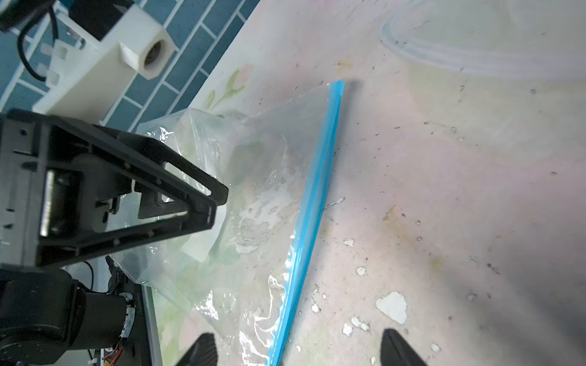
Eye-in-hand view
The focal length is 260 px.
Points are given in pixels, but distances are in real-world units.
distance from the spot at pixel <432, 199> to the spot at pixel <574, 31>	13 centimetres.
the spot at pixel <346, 44> depth (from camera)	30 centimetres.
camera distance difference the spot at pixel <250, 141> vs the spot at pixel <469, 195>	17 centimetres.
the spot at pixel <20, 235> depth value	11 centimetres.
the spot at pixel <469, 195> / the spot at pixel <250, 141> distance	25 centimetres.
the spot at pixel <574, 31> camera distance	17 centimetres.
depth reading for the spot at pixel <432, 199>	19 centimetres.
the spot at pixel <155, 290> depth	36 centimetres.
